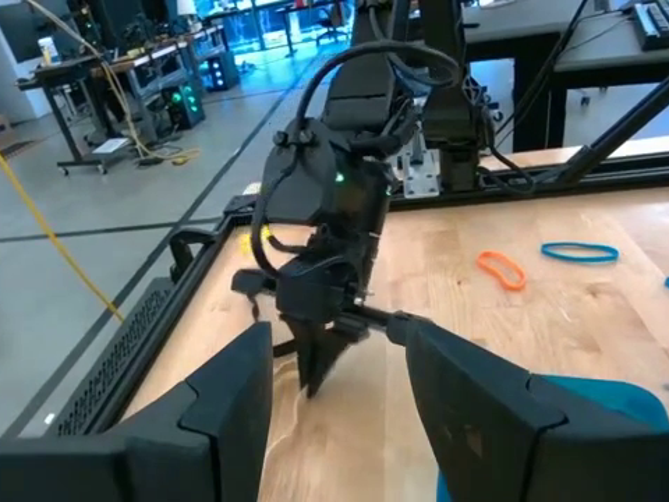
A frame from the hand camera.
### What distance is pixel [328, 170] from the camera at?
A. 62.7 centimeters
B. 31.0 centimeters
B

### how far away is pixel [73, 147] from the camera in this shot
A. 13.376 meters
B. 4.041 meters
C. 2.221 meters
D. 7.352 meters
B

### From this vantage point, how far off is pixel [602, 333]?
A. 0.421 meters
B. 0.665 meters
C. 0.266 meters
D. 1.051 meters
A

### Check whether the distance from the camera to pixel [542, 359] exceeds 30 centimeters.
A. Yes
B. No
A

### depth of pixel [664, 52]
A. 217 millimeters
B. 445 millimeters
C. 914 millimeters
C

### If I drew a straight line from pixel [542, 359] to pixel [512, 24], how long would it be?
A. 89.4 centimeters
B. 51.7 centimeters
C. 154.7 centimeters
A

